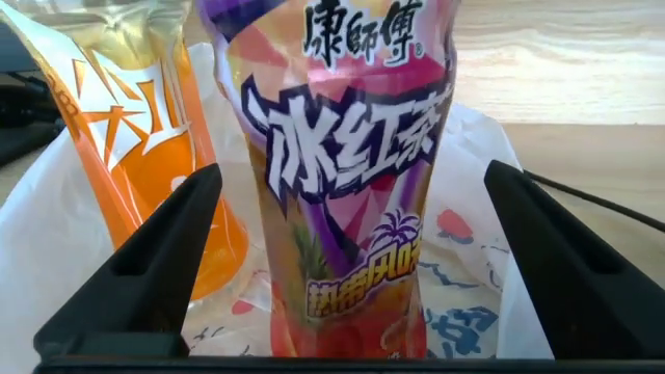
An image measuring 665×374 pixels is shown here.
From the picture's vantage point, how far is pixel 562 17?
0.356 metres

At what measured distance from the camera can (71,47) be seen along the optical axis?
118 mm

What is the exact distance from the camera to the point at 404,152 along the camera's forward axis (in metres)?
0.079

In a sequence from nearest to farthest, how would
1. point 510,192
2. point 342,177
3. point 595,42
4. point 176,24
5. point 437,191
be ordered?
point 342,177 → point 510,192 → point 176,24 → point 437,191 → point 595,42

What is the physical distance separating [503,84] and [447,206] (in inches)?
9.82

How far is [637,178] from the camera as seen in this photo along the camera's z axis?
29.3 cm

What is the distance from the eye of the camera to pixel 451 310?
0.614ft

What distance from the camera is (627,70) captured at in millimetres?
367

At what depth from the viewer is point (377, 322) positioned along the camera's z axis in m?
0.108

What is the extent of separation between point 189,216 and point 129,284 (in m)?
0.025

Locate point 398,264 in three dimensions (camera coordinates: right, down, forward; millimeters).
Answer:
(20, 22, 99)

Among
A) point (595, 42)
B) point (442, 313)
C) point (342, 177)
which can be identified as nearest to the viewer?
point (342, 177)

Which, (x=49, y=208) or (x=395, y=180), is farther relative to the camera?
(x=49, y=208)

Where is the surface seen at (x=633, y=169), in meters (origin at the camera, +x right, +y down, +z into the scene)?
(0.272, -0.018, 0.305)

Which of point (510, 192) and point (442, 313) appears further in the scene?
point (442, 313)

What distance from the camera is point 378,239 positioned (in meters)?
0.091

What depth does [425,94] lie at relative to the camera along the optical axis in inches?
2.83

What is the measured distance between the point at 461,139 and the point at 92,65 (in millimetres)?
208

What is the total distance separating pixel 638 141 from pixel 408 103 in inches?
16.27

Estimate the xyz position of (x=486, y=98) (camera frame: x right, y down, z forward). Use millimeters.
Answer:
(187, -109, 409)

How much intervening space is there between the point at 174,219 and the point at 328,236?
4.1 cm

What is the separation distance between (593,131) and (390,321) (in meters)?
0.403

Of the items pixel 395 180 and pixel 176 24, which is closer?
pixel 395 180
